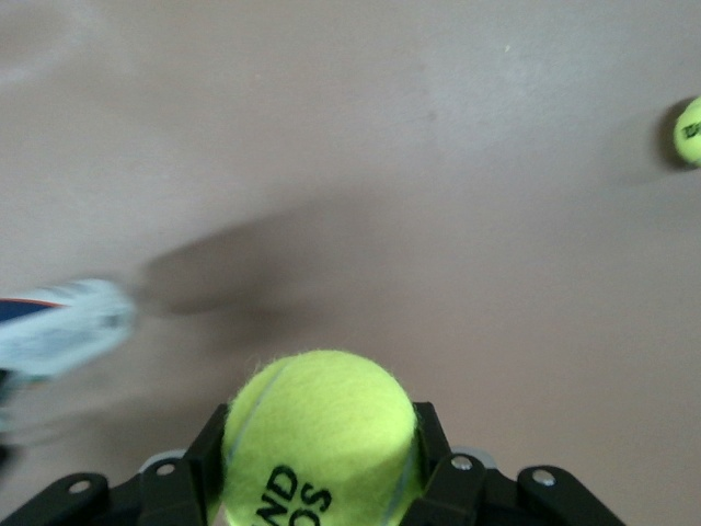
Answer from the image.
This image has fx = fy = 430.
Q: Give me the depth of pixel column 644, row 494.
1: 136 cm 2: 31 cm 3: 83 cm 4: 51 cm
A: 4: 51 cm
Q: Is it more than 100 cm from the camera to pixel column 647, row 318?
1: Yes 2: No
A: 2: No
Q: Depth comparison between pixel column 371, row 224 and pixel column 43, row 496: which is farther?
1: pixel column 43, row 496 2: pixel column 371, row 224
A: 2: pixel column 371, row 224
